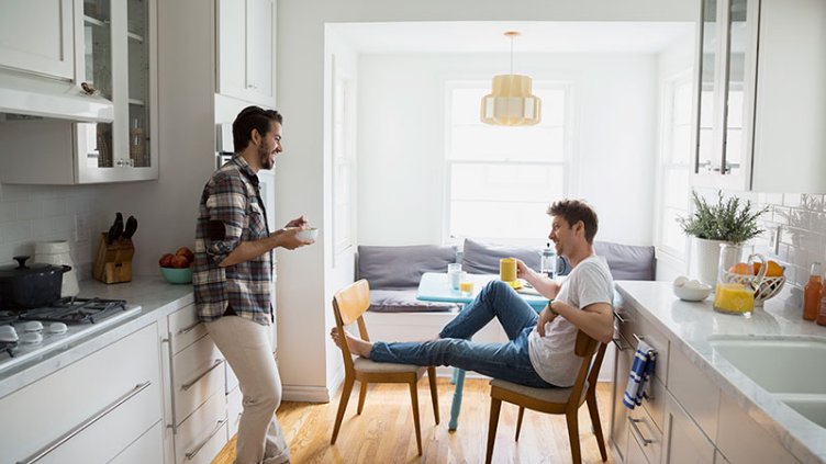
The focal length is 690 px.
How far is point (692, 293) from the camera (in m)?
2.736
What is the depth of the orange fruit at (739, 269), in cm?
255.5
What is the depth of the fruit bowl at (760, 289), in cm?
257.2
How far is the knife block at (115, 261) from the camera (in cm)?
301.0
